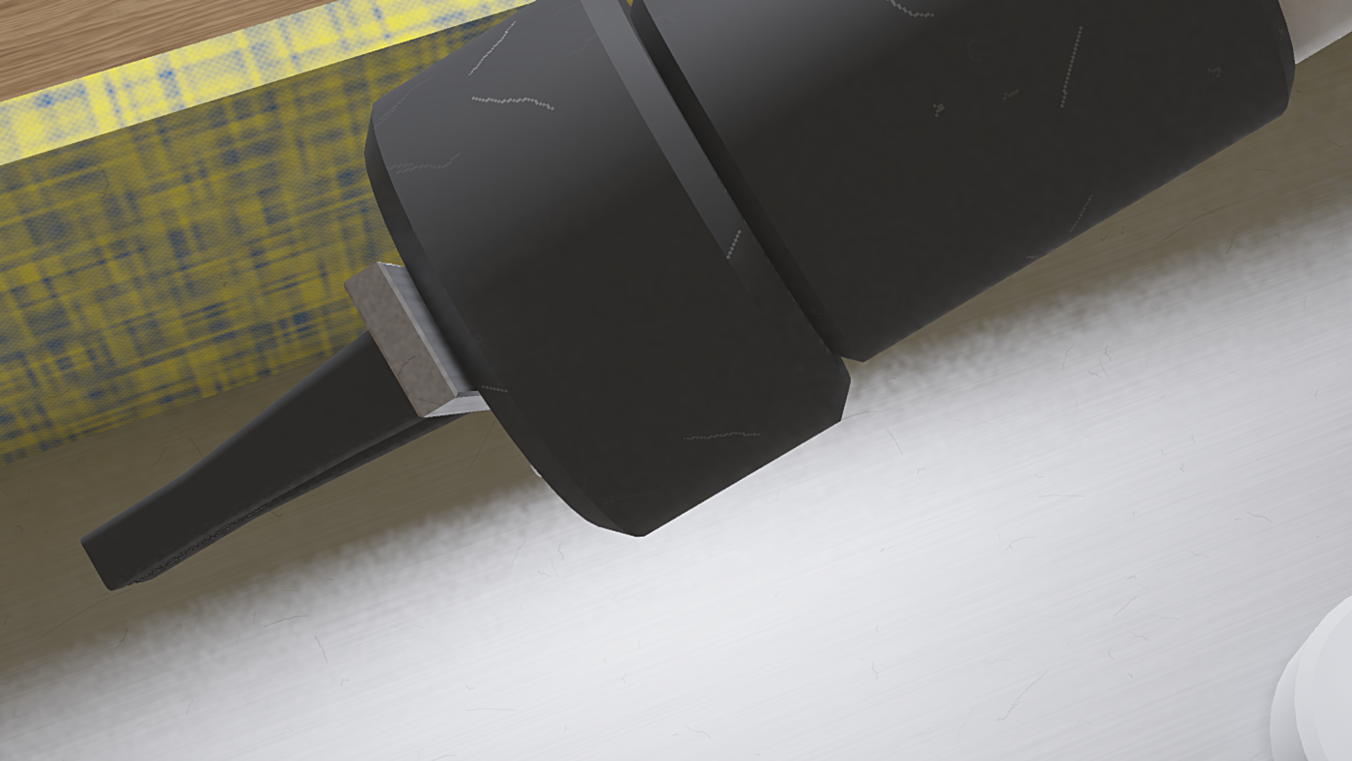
Measured from the camera, point <428, 755> is 646 millimeters away.
Between point <597, 346> and point <1120, 131>, the distance is 75 millimeters.
Point <206, 158> is at a depth of 591 millimeters.
The direct distance between point <428, 755> and point <434, 697> works out to 19 millimeters.
Point <1120, 131> has a depth from the camera of 280 millimeters.
Point <434, 697> lies at roughly 655 millimeters from the camera.
Point <877, 345> lies at roughly 299 millimeters from the camera.
